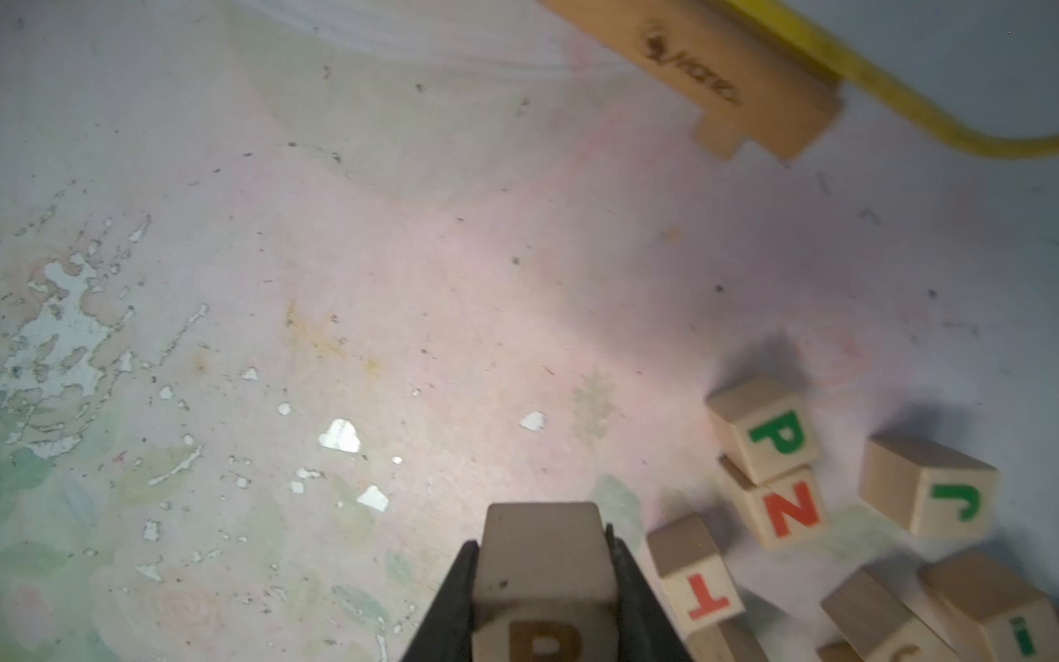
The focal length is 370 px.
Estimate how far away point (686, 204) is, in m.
0.166
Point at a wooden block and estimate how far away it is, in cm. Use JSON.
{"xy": [928, 486], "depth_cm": 15.2}
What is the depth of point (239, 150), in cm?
17.2
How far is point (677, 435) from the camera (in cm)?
18.3
